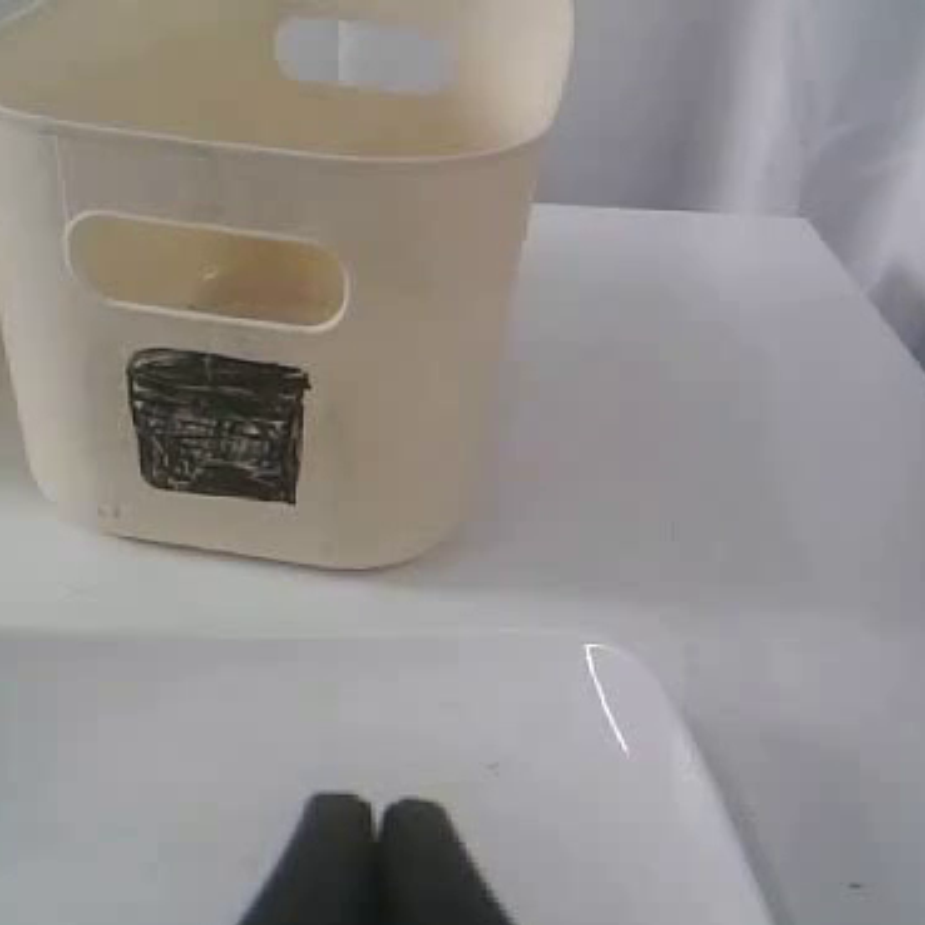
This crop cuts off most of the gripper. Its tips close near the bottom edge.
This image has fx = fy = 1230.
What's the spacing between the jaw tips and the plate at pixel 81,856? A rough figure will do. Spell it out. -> two hundred twenty-two millimetres
